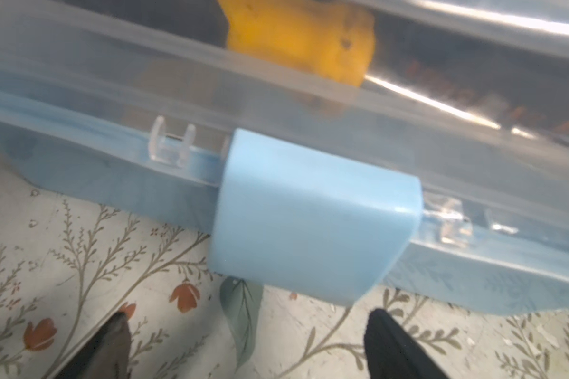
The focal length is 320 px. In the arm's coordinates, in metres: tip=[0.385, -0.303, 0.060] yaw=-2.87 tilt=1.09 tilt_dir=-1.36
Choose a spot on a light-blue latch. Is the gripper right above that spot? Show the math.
Light-blue latch: pixel (309, 225)
Going straight down, the gripper lands at: (232, 347)
Error right in the picture ≈ 0.012 m
Error up in the picture ≈ 0.017 m
Picture right, in the arm's axes = (cos(yaw), sin(yaw)) = (cos(-2.87), sin(-2.87)) = (-0.963, -0.268)
Picture up, in the arm's axes = (-sin(yaw), cos(yaw)) = (0.268, -0.963)
Move = error right * picture right + error up * picture up = 0.012 * (-0.963, -0.268) + 0.017 * (0.268, -0.963) = (-0.007, -0.020) m
Target = tip + move = (0.385, -0.303) + (-0.007, -0.020) = (0.378, -0.323) m
Distance to move = sqrt((-0.007)^2 + (-0.020)^2) = 0.021 m
Lined up (within 0.02 m)? 0.021 >= 0.02, so no
